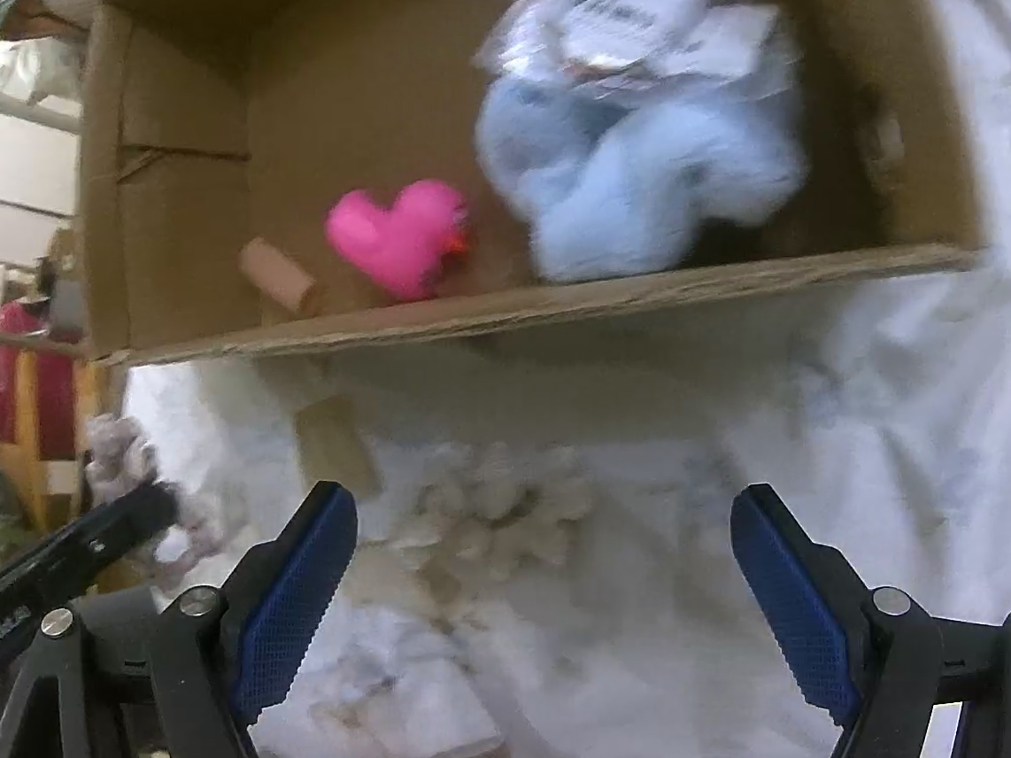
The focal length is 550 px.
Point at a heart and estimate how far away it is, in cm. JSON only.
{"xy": [396, 237], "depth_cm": 17.7}
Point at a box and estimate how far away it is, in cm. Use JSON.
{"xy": [551, 308], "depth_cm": 8.5}
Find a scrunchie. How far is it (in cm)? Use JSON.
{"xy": [117, 450], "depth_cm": 15.6}
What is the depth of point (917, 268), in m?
0.064
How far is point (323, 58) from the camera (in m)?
0.226
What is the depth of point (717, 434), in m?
0.155
